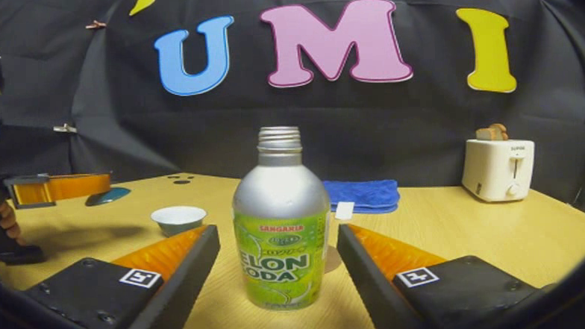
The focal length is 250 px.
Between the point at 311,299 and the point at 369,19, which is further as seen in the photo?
the point at 369,19

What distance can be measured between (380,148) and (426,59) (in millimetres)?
271

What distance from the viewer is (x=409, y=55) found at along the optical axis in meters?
0.45

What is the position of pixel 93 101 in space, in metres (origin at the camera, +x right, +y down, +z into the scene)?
(-0.836, -0.279, 0.699)

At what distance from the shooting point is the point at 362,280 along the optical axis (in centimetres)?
10.4

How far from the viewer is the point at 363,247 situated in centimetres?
12.4

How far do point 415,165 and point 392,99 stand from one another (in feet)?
0.63

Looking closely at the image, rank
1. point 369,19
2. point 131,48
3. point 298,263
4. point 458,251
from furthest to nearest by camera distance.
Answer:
point 131,48
point 369,19
point 458,251
point 298,263

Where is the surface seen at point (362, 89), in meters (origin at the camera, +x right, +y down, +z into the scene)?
(0.165, -0.193, 0.509)

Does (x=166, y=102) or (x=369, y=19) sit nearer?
(x=369, y=19)

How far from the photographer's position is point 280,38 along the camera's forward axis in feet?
1.69

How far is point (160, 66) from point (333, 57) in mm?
543

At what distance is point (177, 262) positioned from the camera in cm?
10.3

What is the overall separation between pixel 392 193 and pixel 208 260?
1.418ft

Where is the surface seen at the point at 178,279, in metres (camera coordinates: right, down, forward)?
(-0.050, 0.060, 0.086)

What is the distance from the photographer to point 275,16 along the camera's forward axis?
496 millimetres

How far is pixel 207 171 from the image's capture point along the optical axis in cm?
69.6

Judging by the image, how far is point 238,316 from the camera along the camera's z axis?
0.17m

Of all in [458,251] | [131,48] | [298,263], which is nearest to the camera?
[298,263]

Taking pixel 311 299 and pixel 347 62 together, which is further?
pixel 347 62

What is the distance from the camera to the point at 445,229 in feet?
0.98

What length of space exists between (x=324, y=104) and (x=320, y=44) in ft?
0.56

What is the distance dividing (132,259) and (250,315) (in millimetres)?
133
